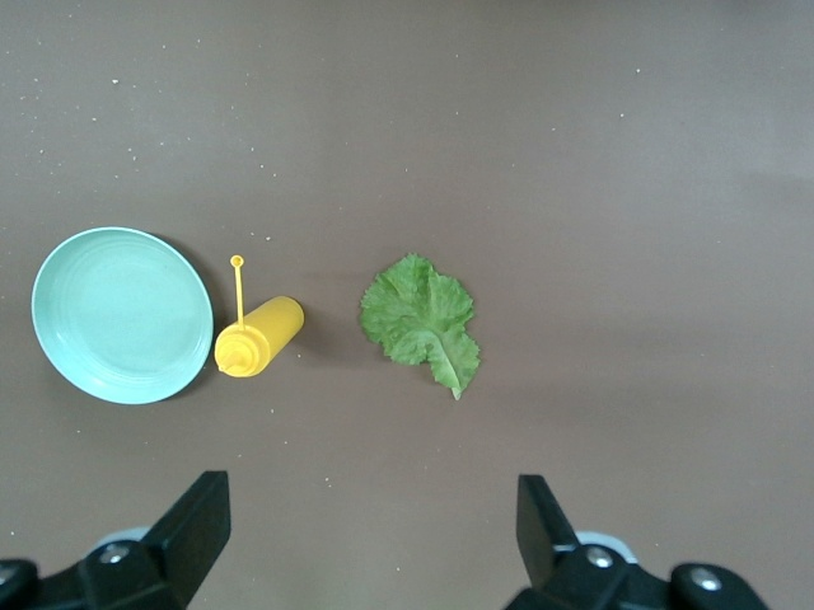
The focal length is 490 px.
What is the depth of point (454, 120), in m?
0.516
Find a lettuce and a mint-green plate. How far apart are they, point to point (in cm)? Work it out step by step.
Lettuce: pixel (416, 310), depth: about 54.7 cm
Mint-green plate: pixel (120, 304), depth: about 55.2 cm
Offset in the image plane: about 33.5 cm
Depth offset = 55.2 - 54.7 = 0.5 cm
Straight-line distance = sqrt(offset in the image plane^2 + depth offset^2) = sqrt(33.5^2 + 0.5^2) = 33.5 cm
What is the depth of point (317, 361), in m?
0.568
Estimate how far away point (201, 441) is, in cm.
58.9
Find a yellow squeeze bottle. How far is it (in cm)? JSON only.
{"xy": [249, 342], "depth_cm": 41.1}
